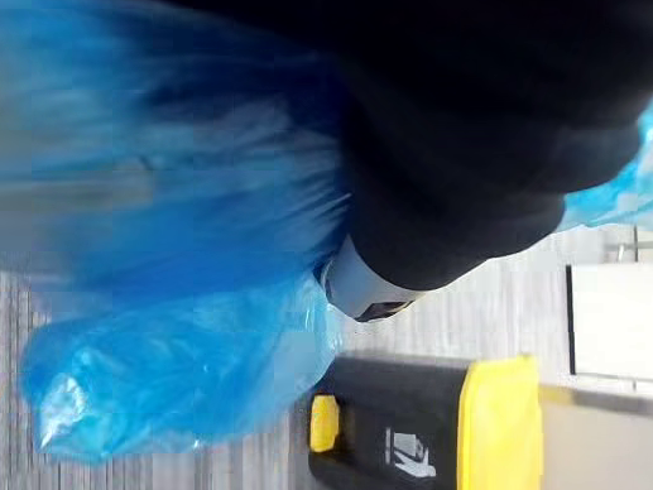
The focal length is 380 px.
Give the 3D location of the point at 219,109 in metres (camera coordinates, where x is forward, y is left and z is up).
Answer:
(0.074, 0.020, 0.026)

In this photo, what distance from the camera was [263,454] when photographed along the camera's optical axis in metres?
0.795

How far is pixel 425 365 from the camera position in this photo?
701 millimetres

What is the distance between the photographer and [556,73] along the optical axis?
0.136 feet

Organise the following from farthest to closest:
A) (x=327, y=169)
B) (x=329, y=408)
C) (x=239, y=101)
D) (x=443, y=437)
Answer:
(x=329, y=408) > (x=443, y=437) > (x=327, y=169) > (x=239, y=101)

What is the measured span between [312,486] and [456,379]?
0.476 metres

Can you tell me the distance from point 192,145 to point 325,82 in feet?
0.093

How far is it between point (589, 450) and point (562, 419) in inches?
2.84

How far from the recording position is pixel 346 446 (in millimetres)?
833

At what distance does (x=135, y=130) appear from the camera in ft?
0.213

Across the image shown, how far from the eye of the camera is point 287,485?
836 millimetres

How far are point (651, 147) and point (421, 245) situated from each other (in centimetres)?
12.6

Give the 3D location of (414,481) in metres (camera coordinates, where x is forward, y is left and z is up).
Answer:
(0.690, -0.163, -0.437)

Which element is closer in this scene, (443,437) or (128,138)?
(128,138)

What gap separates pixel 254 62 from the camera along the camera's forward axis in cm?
6.3

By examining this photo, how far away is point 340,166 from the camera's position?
82 mm

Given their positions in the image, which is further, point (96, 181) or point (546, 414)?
point (546, 414)

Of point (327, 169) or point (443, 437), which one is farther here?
point (443, 437)

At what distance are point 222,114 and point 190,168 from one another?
12mm

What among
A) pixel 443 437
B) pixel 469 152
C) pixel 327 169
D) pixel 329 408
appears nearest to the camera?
pixel 469 152

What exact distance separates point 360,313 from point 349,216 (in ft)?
0.134

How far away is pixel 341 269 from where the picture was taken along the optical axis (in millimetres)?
98

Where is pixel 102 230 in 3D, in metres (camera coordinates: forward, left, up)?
(0.083, 0.046, 0.003)
